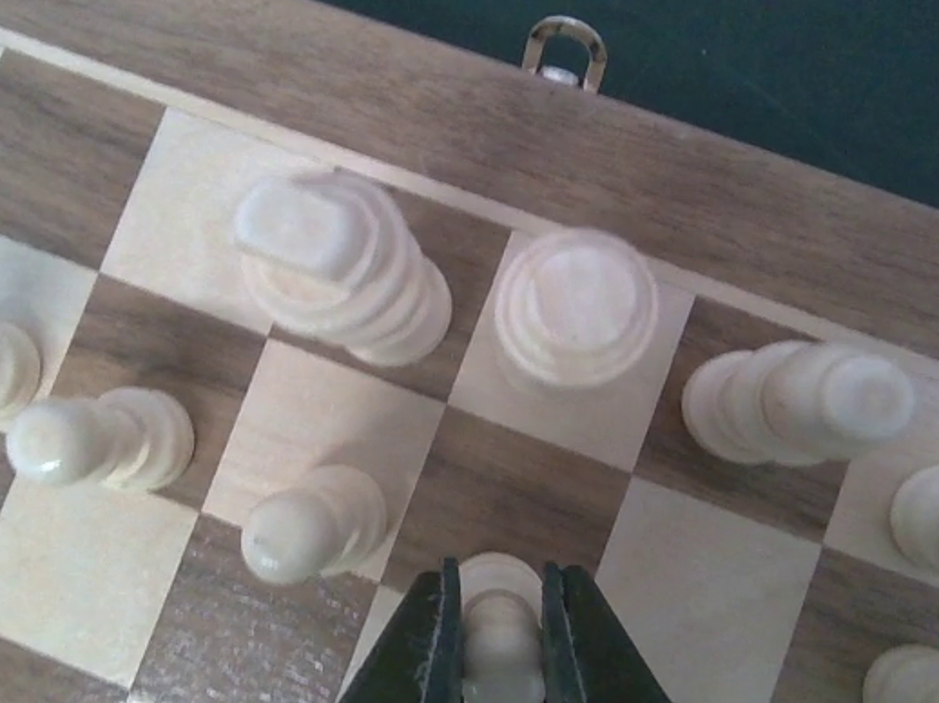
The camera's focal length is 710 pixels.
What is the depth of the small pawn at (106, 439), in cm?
10.3
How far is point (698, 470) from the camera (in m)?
0.11
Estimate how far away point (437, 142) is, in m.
0.12
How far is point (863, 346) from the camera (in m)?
0.11
